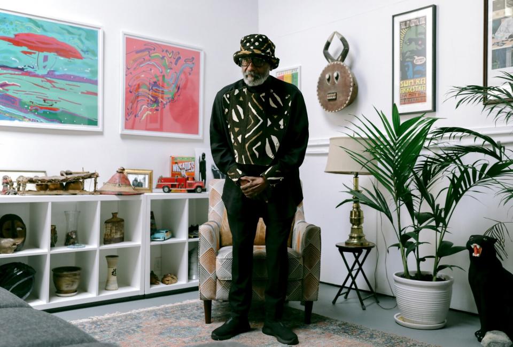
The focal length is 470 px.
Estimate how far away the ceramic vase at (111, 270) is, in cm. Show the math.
Edges: (111, 254), (111, 290)
Actual size ≈ 26.4 cm
Size in pixels = 290 - 254 = 36 px
Distance from the camera = focal length · actual size / size in pixels = 470 · 26.4 / 36 = 344.7 cm
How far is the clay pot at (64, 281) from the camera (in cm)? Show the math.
Edges: (66, 266), (66, 296)
Actual size ≈ 20.9 cm
Size in pixels = 296 - 266 = 30 px
Distance from the camera = focal length · actual size / size in pixels = 470 · 20.9 / 30 = 327.4 cm
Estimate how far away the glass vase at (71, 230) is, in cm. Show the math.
Edges: (72, 210), (71, 245)
Actual size ≈ 25.0 cm
Size in pixels = √((72 - 71)² + (245 - 210)²) = 35 px
Distance from the camera = focal length · actual size / size in pixels = 470 · 25.0 / 35 = 335.7 cm
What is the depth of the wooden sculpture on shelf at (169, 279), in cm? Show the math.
Edges: (161, 279), (177, 279)
Actual size ≈ 12.9 cm
Size in pixels = 177 - 161 = 16 px
Distance from the camera = focal length · actual size / size in pixels = 470 · 12.9 / 16 = 378.9 cm
